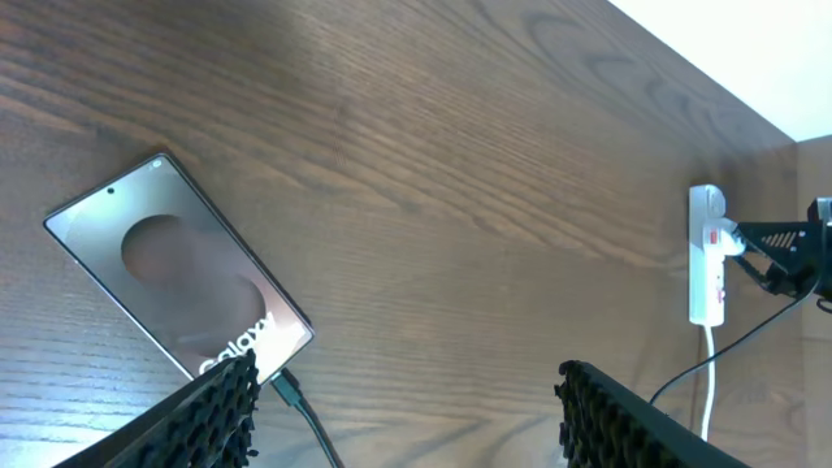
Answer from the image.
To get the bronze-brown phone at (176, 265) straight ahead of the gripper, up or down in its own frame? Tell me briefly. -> Move the gripper down.
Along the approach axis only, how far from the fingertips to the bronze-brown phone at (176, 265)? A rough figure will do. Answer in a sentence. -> To be level with the bronze-brown phone at (176, 265), the gripper must still advance 0.16 metres.
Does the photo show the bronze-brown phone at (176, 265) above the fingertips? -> Yes.
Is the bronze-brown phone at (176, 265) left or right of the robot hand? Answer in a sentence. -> With respect to the fingers, the bronze-brown phone at (176, 265) is located on the left.
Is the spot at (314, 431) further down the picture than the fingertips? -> Yes.
